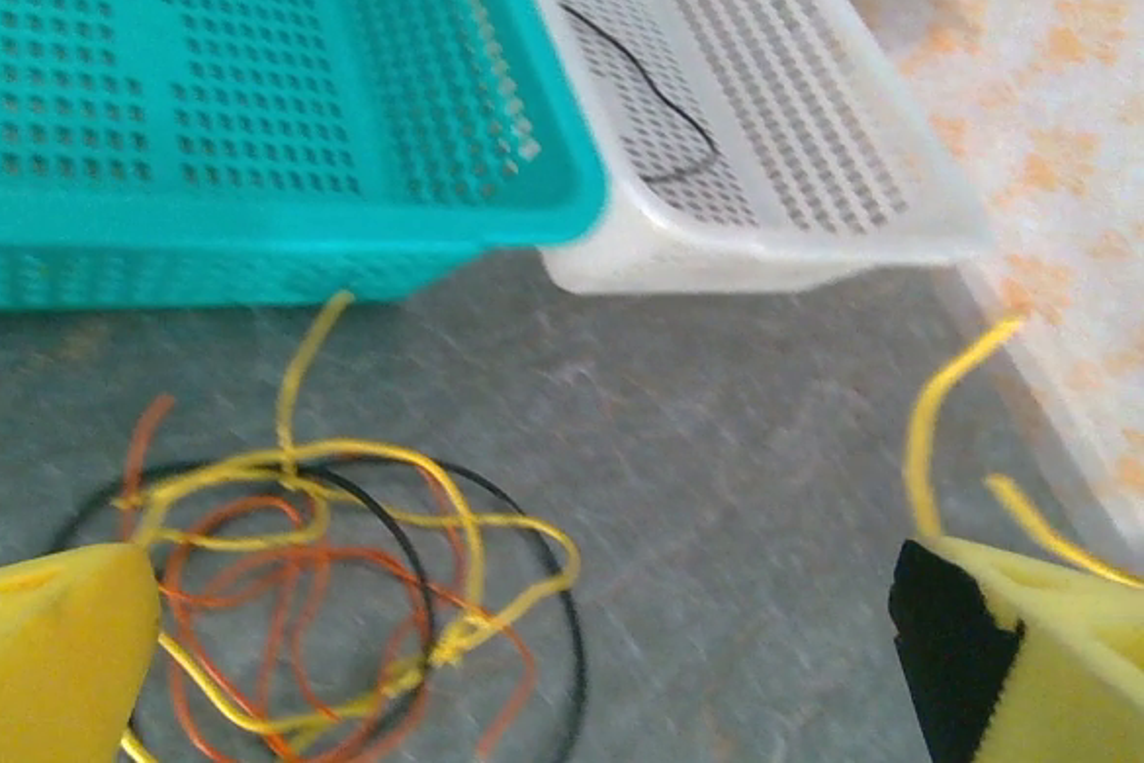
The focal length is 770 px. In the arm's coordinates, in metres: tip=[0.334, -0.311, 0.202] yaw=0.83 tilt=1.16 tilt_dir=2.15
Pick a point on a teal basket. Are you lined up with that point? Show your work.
Teal basket: at (216, 63)
Spot straight below the gripper: (210, 743)
Error right in the picture ≈ -0.062 m
Error up in the picture ≈ 0.270 m
Picture right, in the arm's axes = (cos(yaw), sin(yaw)) = (cos(0.83), sin(0.83)) = (0.675, 0.738)
Picture up, in the arm's axes = (-sin(yaw), cos(yaw)) = (-0.738, 0.675)
Move = error right × picture right + error up × picture up = -0.062 × (0.675, 0.738) + 0.270 × (-0.738, 0.675) = (-0.241, 0.136) m
Target = tip + move = (0.334, -0.311) + (-0.241, 0.136) = (0.093, -0.175) m
Length of the move = √((-0.241)² + 0.136²) = 0.277 m
Lined up (within 0.02 m)? 0.277 ≥ 0.02, so no
